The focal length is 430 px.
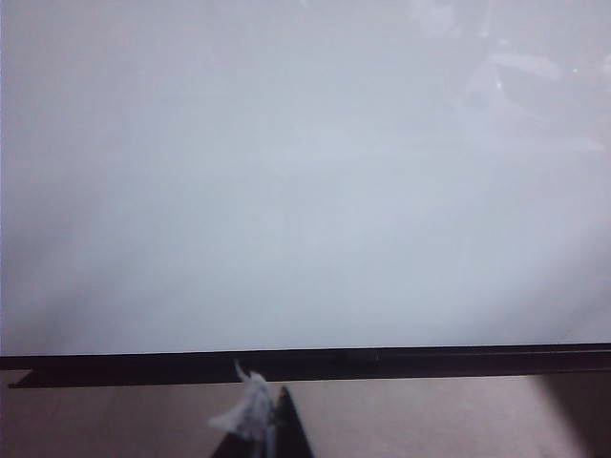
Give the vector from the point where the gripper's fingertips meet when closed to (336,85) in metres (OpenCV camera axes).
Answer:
(0.027, -0.147, 0.233)

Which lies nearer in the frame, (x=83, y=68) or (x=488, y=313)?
(x=83, y=68)

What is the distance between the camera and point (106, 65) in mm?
316

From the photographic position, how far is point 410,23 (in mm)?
309

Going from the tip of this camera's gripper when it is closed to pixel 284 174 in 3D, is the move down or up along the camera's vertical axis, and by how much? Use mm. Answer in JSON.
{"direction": "up", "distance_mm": 84}

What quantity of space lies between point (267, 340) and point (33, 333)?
0.22 meters

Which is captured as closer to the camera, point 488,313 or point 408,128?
point 408,128

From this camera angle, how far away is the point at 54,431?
0.46m

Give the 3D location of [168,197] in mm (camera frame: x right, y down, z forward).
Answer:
(-121, -27, 363)

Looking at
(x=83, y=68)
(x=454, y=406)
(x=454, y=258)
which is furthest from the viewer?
(x=454, y=406)

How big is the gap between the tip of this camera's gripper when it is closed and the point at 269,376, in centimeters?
34.3

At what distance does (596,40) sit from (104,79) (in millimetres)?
363

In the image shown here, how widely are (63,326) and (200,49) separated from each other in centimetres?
29.2

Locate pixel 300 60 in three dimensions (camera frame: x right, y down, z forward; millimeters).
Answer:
(-10, -124, 319)

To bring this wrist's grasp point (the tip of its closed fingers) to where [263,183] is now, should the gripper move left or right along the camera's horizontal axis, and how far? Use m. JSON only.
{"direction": "left", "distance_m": 0.033}

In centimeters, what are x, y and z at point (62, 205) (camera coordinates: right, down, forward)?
(-20.8, -2.0, 36.2)

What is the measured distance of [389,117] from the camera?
0.34 metres

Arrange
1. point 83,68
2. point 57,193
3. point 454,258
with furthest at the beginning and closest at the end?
point 454,258 > point 57,193 > point 83,68

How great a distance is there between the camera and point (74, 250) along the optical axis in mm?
381

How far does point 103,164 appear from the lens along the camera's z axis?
348 mm

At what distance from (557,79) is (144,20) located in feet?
1.00

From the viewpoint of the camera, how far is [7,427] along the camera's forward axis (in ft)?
1.46

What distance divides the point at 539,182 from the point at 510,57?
0.11 meters

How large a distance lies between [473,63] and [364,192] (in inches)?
4.97

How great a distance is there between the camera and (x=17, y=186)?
1.154 feet

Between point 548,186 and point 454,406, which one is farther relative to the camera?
point 454,406

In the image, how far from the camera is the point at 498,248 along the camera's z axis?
39.9cm
